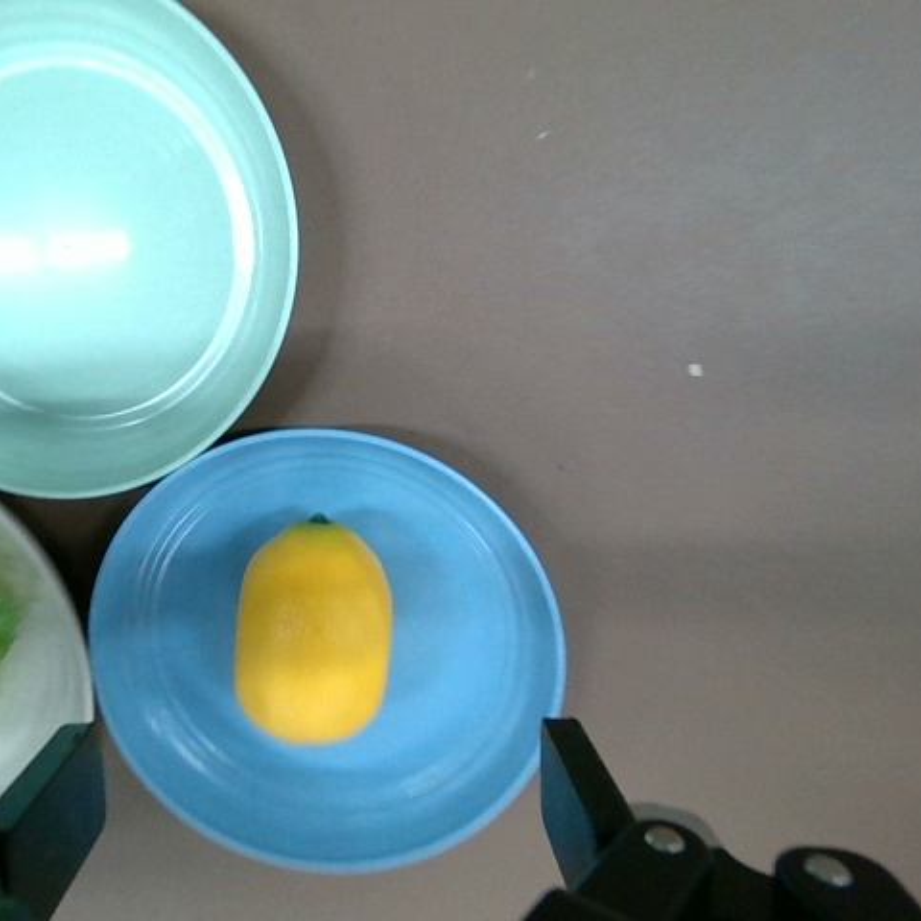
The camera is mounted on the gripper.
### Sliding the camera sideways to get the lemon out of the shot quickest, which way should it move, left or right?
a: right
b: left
a

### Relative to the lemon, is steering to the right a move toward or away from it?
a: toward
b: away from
b

